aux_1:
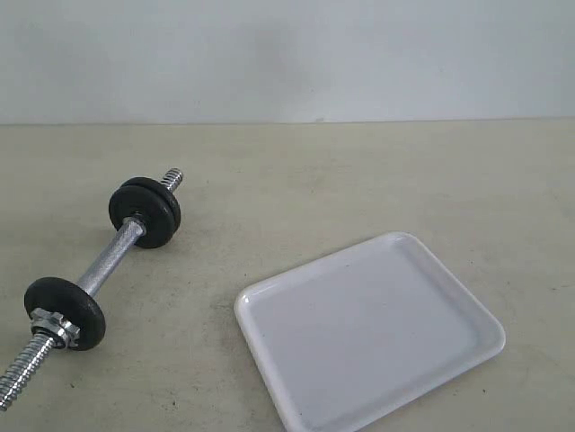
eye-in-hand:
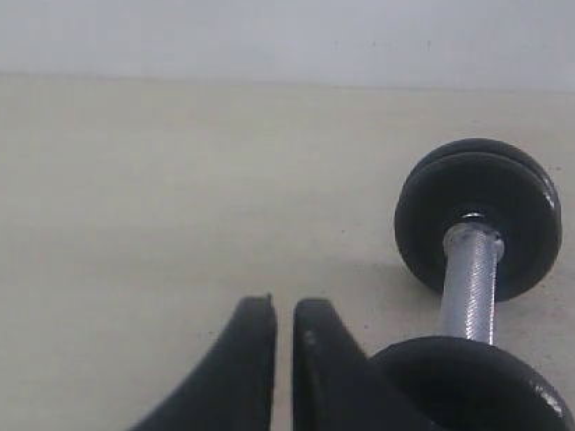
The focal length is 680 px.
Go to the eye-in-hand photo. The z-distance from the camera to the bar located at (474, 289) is 0.33 m.
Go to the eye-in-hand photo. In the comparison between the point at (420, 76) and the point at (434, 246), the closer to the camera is the point at (434, 246).
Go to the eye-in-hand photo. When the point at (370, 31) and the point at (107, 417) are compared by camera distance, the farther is the point at (370, 31).
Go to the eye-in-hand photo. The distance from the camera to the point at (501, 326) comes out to 0.39 m.
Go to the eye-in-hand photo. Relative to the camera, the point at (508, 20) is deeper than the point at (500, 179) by 0.26 m.
